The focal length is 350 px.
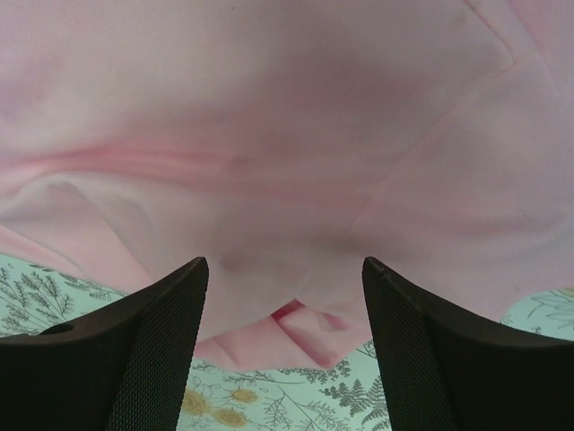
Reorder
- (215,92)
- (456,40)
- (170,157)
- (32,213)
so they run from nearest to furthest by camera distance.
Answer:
(456,40), (215,92), (170,157), (32,213)

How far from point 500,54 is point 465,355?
0.130 meters

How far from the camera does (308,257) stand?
0.672 feet

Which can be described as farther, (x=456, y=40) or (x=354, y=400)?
(x=354, y=400)

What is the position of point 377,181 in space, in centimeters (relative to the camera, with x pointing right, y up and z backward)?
(4.4, 1.9, -17.4)

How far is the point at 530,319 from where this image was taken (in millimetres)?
206

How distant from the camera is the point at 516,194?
0.168 metres

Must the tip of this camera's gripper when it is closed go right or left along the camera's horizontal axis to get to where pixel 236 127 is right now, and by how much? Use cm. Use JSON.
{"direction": "left", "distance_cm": 2.3}

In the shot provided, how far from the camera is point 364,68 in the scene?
0.149m

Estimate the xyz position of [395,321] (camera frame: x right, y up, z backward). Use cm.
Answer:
(3.1, -2.9, -10.1)

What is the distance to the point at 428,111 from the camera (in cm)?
15.4

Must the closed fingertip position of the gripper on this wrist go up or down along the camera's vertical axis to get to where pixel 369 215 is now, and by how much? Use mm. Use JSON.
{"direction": "up", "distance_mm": 21}

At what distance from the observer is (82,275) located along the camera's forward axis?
0.780 feet

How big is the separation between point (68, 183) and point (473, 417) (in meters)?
0.206

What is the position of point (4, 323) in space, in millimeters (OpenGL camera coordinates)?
(-226, -83, -279)

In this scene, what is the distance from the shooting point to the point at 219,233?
0.656 ft

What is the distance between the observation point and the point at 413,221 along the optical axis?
0.599 feet

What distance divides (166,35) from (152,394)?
14.1 cm

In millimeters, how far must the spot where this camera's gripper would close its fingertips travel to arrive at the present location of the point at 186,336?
50

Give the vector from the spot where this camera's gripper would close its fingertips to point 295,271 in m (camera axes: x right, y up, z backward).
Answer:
(0.006, -0.012, -0.061)

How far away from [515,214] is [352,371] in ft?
0.497

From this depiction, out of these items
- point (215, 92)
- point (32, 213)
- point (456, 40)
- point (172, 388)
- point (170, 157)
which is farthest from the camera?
point (32, 213)

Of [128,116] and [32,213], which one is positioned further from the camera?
[32,213]

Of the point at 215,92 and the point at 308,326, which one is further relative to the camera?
the point at 308,326

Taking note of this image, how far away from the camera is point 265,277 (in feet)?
0.698

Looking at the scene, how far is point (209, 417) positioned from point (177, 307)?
0.256m

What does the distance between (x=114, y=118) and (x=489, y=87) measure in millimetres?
174
